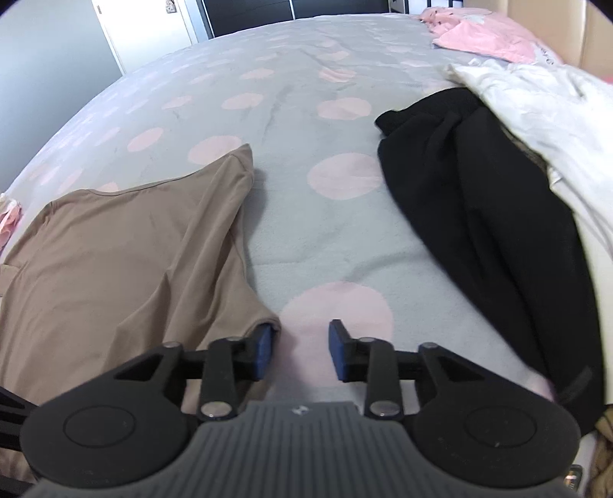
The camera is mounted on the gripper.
Please report the distance between the lens and the spot at pixel column 251, row 104. Reply in plain English.
Approximately 40.1 cm.
In this image, is the spot at pixel column 113, row 258 over 50 cm away from the camera? Write 1 for yes and 0 for no.
0
Under 7 cm from the camera, the spot at pixel column 508, row 193? Write 1 for yes and 0 for no.
0
How far does the camera sit from the spot at pixel column 84, row 100? Reply in plain English.
Roughly 158.9 cm from the viewpoint.
Is the spot at pixel column 261, row 156 nearer the camera than the spot at pixel column 526, row 182, or is it the reverse? Reply in plain English.
The spot at pixel column 526, row 182.
